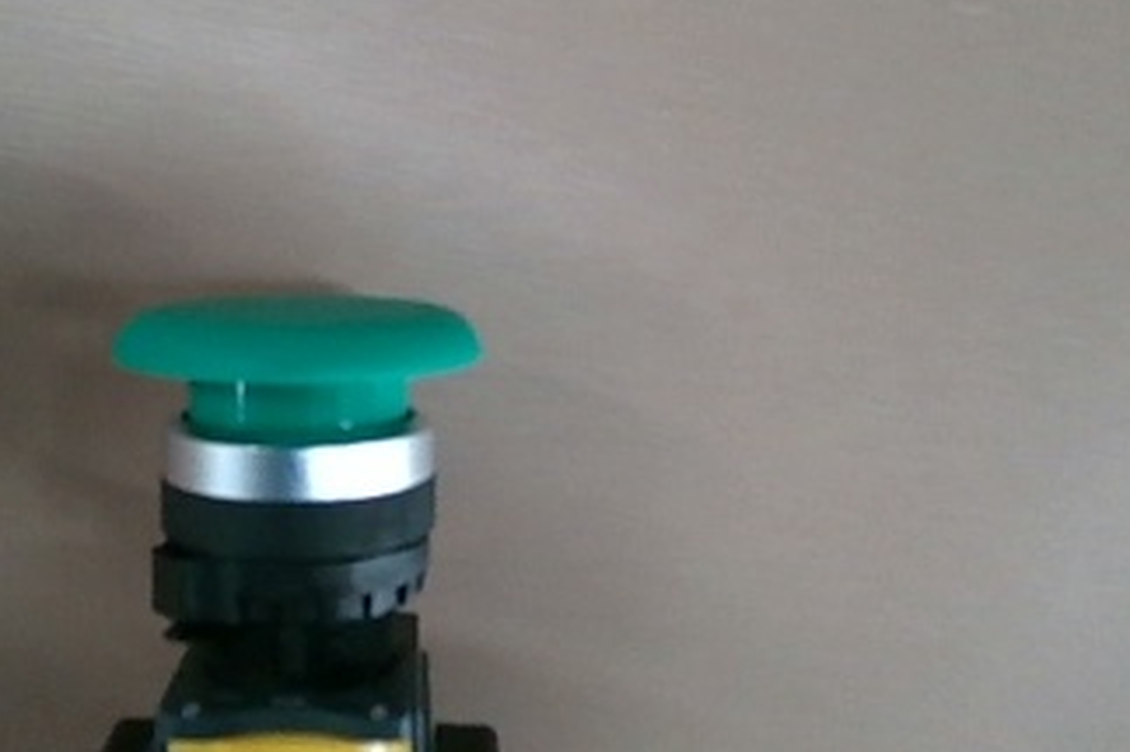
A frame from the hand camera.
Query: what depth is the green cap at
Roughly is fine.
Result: 14 centimetres
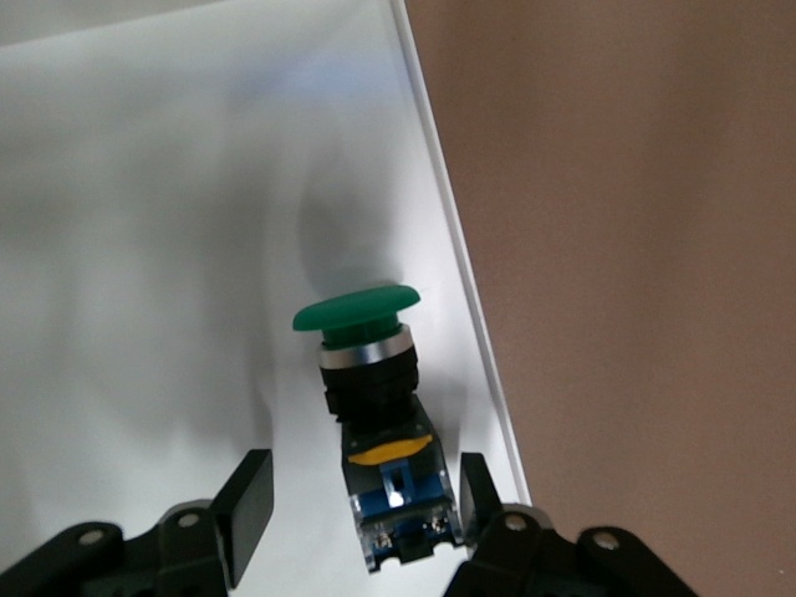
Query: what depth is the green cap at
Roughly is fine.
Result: 14 centimetres
